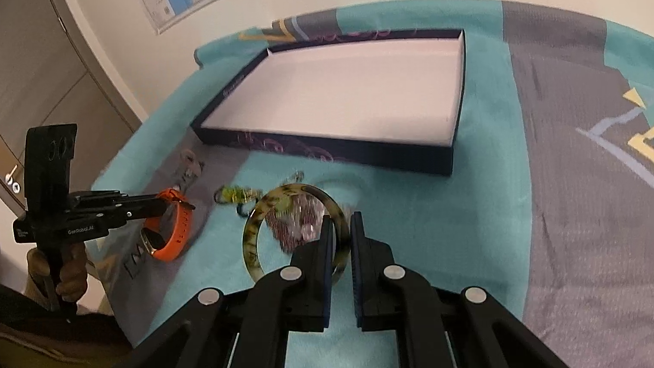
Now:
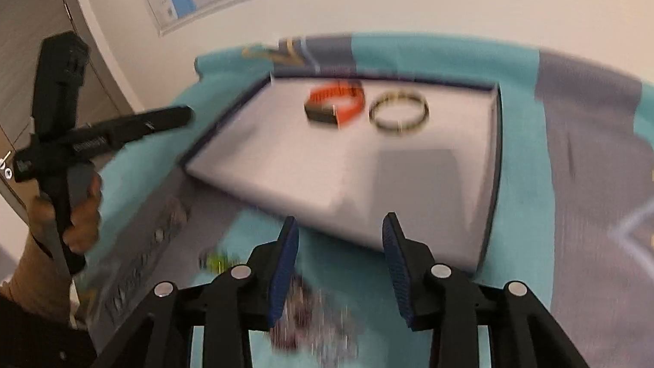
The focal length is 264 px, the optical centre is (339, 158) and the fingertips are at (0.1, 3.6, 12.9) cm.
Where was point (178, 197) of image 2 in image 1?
[193, 151]
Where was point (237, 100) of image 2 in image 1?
[239, 73]
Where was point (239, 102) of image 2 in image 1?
[241, 73]
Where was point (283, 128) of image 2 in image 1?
[282, 87]
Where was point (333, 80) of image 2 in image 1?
[321, 46]
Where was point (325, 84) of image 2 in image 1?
[315, 50]
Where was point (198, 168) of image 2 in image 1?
[211, 125]
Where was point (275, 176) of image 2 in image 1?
[279, 122]
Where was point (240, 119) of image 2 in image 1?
[244, 85]
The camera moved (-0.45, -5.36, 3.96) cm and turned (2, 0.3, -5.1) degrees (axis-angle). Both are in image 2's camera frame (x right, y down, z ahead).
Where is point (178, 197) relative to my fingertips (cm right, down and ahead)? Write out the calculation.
In image 1: (193, 151)
Lens distortion: too large to triangulate
Depth ≈ 26.1 cm
Right of the camera ≈ -18.5 cm
Down from the camera ≈ 4.5 cm
Offset = (right, down, depth) − fingertips = (-18.5, 4.5, 26.1) − (0.1, 3.6, 12.9) = (-18.6, 0.9, 13.2) cm
Between the fingers? no
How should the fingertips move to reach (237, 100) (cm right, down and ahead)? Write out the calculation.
In image 1: (239, 73)
Lens distortion: too large to triangulate
Depth ≈ 31.8 cm
Right of the camera ≈ -13.1 cm
Down from the camera ≈ -7.4 cm
Offset = (right, down, depth) − fingertips = (-13.1, -7.4, 31.8) − (0.1, 3.6, 12.9) = (-13.2, -11.0, 18.9) cm
Between the fingers? no
